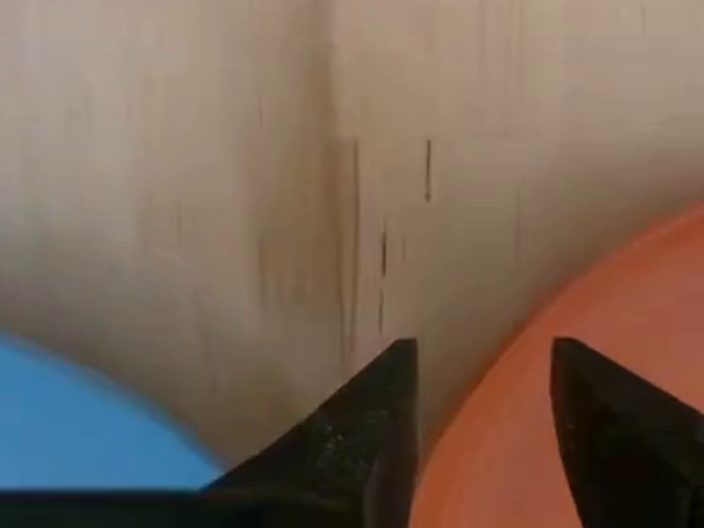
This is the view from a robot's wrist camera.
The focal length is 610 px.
camera range to the surface at (334,242): 14.4 cm
larger camera distance the surface at (470,362) or the surface at (667,459): The surface at (470,362)
lens-to-surface at (519,126) distance: 13.9 cm
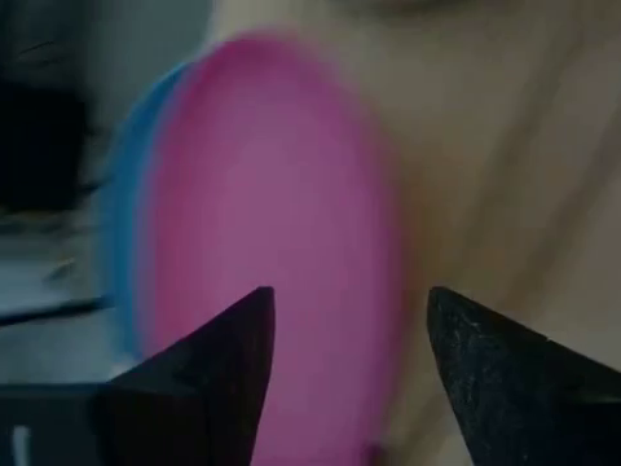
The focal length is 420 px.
camera range to the surface at (167,333): 26.6 cm
larger camera distance the surface at (431,100) or the surface at (26,115): The surface at (26,115)
lens-to-surface at (479,249) distance: 21.3 cm
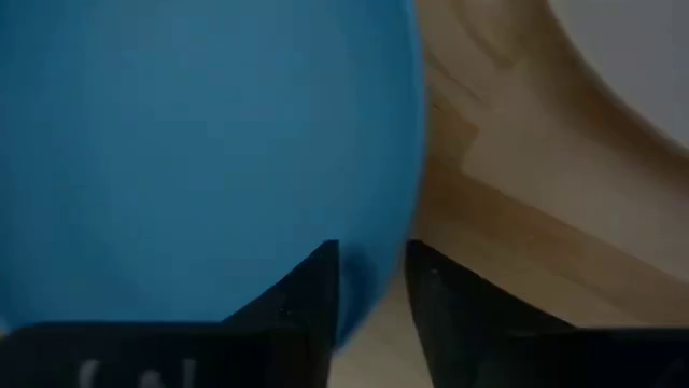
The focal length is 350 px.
camera range to the surface at (86,137): 15.3 cm
larger camera distance the surface at (136,97) or the surface at (476,94): The surface at (136,97)
lens-to-surface at (468,370) distance: 6.6 cm
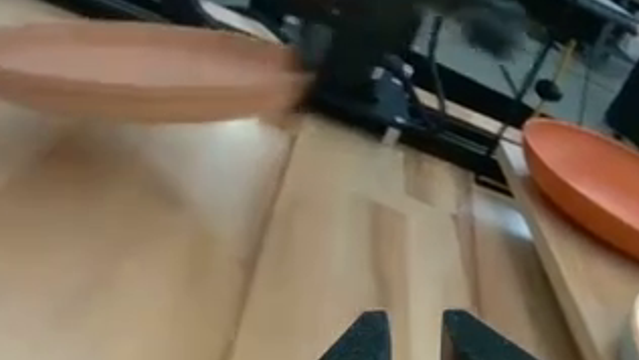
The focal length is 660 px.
camera range to the surface at (195,292): 33.3 cm
larger camera distance the surface at (587,221) or the surface at (205,288): The surface at (587,221)
lens-to-surface at (178,324) distance: 30.9 cm
